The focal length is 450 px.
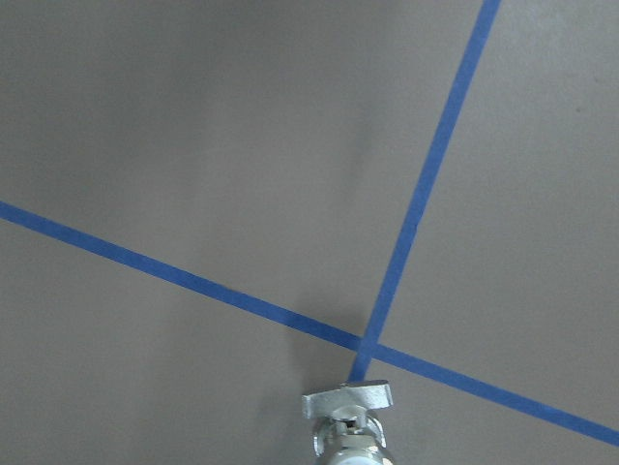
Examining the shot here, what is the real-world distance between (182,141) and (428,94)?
157 mm

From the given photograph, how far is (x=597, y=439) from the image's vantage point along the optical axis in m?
0.293

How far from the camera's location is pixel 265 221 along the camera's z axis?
0.935ft

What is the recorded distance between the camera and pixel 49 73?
0.279 meters

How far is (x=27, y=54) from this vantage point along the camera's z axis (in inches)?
10.97

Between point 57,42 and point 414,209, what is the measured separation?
246mm

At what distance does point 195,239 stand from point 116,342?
0.085 metres

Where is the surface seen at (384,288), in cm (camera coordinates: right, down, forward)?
(4.8, 3.4, 28.7)

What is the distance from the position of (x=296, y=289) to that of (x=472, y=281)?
0.112 metres

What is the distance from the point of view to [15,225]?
0.287 metres

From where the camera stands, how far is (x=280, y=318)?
28.9 cm

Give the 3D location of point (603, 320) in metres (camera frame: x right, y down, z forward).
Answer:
(0.189, 0.055, 0.287)

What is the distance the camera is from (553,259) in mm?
285

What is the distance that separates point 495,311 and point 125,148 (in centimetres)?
25.7

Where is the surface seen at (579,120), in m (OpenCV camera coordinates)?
(0.168, -0.071, 0.279)

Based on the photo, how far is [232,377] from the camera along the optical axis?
292 mm

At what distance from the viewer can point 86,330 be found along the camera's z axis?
291 millimetres
